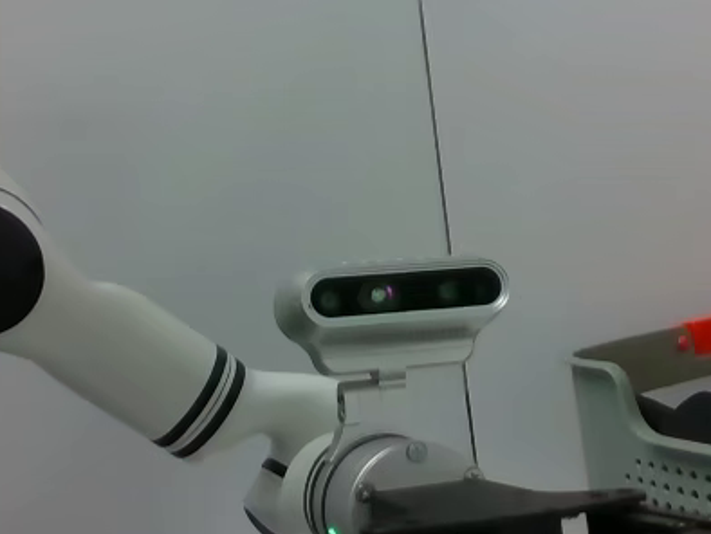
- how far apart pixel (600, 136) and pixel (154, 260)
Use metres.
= 0.340
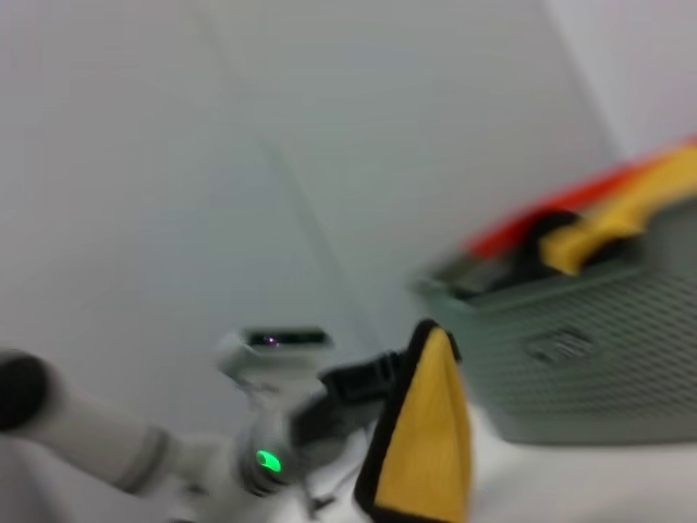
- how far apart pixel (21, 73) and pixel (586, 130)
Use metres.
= 0.719
